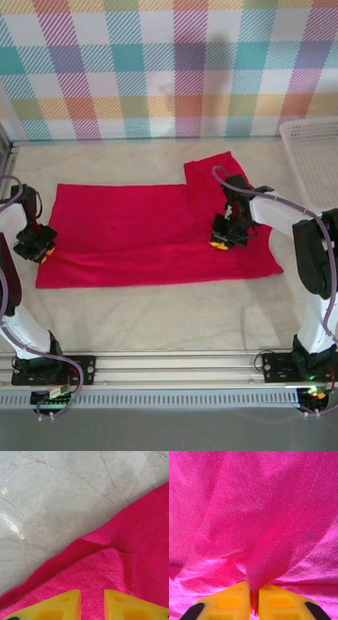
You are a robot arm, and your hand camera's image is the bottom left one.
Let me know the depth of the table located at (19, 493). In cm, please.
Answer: The camera is 9.8 centimetres from the table located at (19, 493).
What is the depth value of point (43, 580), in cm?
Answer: The depth is 11.2 centimetres.
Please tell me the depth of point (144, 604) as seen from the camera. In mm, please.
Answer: Roughly 72 millimetres from the viewpoint.
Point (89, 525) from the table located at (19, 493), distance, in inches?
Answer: It comes to 1.7 inches.
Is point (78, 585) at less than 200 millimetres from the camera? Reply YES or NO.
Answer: YES
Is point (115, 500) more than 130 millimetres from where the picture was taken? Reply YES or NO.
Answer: NO
